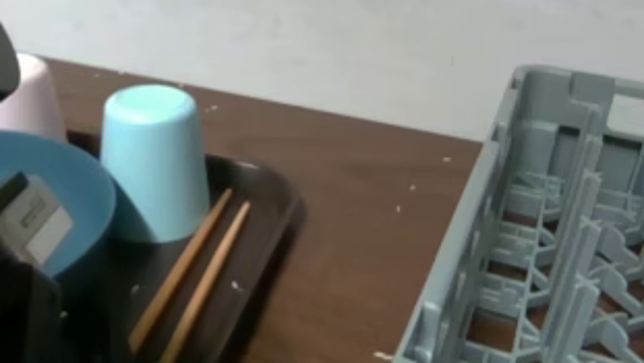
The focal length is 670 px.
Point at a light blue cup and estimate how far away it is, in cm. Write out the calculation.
Pixel: (154, 154)
Endpoints: (146, 85), (161, 242)
Span in the image = √((161 − 146)² + (242 − 85)²) = 158 px
Real span ≈ 10.0 cm
Distance from the camera = focal length × real span ÷ span in the image = 670 × 10.0 ÷ 158 = 42.4 cm
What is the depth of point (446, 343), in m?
0.274
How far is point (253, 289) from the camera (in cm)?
38.9
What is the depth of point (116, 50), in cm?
70.4
